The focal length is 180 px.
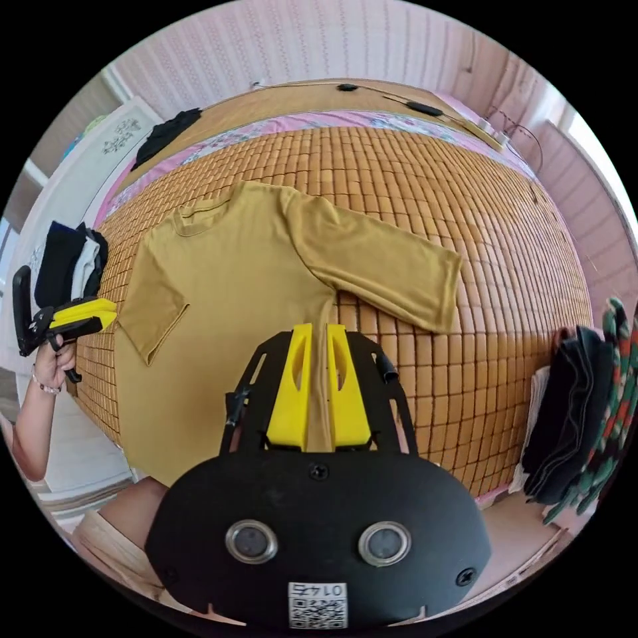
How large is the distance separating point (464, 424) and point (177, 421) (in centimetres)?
40.3

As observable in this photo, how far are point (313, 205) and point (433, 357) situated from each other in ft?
0.894

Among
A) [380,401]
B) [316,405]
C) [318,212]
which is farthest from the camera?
[318,212]

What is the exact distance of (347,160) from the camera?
27.0cm

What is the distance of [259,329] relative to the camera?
0.735 ft

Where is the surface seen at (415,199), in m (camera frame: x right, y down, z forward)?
(0.157, -0.207, 0.240)

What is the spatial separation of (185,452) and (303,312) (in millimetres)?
283

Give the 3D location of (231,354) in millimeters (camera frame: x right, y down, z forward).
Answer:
(-113, 37, 222)

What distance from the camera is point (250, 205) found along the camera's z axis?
0.270m

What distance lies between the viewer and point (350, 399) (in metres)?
0.071

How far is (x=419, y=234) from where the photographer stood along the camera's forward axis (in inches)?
8.93

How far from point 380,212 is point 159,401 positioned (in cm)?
45.8

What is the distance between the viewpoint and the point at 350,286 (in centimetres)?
22.0

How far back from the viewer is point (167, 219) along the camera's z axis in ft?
0.988

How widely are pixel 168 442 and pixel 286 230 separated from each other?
385 millimetres

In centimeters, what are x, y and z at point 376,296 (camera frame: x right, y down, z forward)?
(6.8, -3.4, 21.5)

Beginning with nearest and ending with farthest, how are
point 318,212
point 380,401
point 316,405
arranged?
1. point 380,401
2. point 316,405
3. point 318,212

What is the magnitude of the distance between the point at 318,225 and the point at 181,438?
380mm

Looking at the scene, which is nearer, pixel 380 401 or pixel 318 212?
pixel 380 401

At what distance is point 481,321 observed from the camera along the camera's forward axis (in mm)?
193

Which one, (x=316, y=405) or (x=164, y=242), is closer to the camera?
(x=316, y=405)

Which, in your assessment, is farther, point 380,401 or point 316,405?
point 316,405

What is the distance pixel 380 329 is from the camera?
0.207 metres
